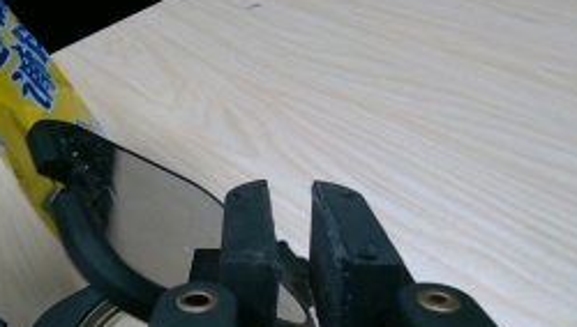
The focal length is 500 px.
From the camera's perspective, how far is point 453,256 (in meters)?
0.26

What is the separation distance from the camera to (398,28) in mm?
435

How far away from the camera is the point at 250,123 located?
0.36 meters

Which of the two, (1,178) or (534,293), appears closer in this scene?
(534,293)

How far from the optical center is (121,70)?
1.492 feet

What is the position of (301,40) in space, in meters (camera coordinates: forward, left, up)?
(0.444, -0.010, 0.107)

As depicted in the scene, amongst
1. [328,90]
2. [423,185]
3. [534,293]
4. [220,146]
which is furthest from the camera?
[328,90]

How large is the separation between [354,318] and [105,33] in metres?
0.51

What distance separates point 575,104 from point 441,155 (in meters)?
0.09

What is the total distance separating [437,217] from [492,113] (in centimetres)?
9.8

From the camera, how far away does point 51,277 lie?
0.28 meters

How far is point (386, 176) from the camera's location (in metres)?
0.31

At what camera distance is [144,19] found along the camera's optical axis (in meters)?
0.53

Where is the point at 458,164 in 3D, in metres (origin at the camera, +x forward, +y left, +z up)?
(0.305, -0.099, -0.001)

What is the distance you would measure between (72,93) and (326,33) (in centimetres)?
26.4

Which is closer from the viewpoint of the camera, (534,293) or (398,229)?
(534,293)

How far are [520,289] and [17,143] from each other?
0.752ft

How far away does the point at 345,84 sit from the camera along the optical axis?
1.260 feet

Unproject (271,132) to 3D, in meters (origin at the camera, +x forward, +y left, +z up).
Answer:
(0.353, 0.013, 0.022)

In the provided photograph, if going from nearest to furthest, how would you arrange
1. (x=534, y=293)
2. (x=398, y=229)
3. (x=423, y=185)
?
1. (x=534, y=293)
2. (x=398, y=229)
3. (x=423, y=185)

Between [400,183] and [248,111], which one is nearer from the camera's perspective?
[400,183]

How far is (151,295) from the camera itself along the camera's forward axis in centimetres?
8.5

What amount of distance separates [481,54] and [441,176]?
13.7 centimetres
